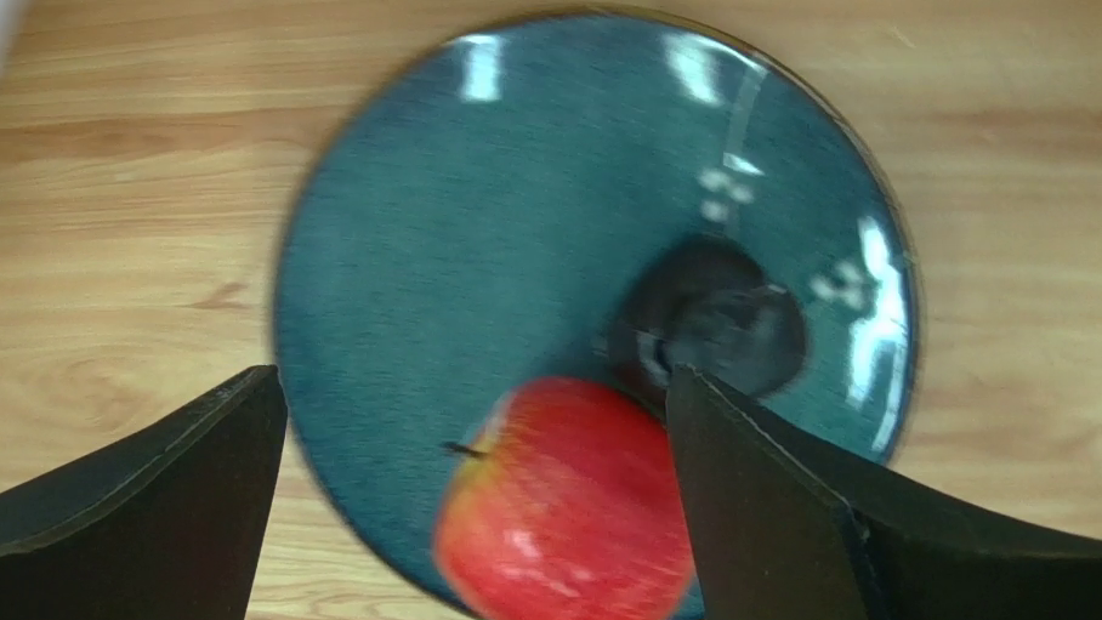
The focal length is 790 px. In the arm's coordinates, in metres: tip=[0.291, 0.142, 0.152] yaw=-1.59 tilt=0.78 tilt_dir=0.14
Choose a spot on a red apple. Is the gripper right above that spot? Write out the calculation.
Red apple: pixel (562, 515)
Spot straight below the gripper: (534, 302)
Offset right in the image ≈ 0.014 m
Offset up in the image ≈ -0.050 m
Image right, in the arm's axes = (cos(yaw), sin(yaw)) = (cos(-1.59), sin(-1.59)) = (-0.019, -1.000)
Image up, in the arm's axes = (-sin(yaw), cos(yaw)) = (1.000, -0.019)
Move = offset right · image right + offset up · image up = 0.014 · (-0.019, -1.000) + (-0.050) · (1.000, -0.019) = (-0.050, -0.013) m
New position = tip + move = (0.291, 0.142) + (-0.050, -0.013) = (0.241, 0.129) m
Distance to move = √((-0.050)² + (-0.013)²) = 0.052 m
Lined up (within 0.02 m)? 0.052 ≥ 0.02, so no
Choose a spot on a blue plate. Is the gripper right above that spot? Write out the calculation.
Blue plate: pixel (439, 208)
Spot straight below the gripper: (534, 302)
Offset right in the image ≈ -0.033 m
Offset up in the image ≈ 0.033 m
Image right, in the arm's axes = (cos(yaw), sin(yaw)) = (cos(-1.59), sin(-1.59)) = (-0.019, -1.000)
Image up, in the arm's axes = (-sin(yaw), cos(yaw)) = (1.000, -0.019)
Move = offset right · image right + offset up · image up = -0.033 · (-0.019, -1.000) + 0.033 · (1.000, -0.019) = (0.034, 0.032) m
New position = tip + move = (0.291, 0.142) + (0.034, 0.032) = (0.325, 0.174) m
Distance to move = √(0.034² + 0.032²) = 0.047 m
Lined up (within 0.02 m)? 0.047 ≥ 0.02, so no
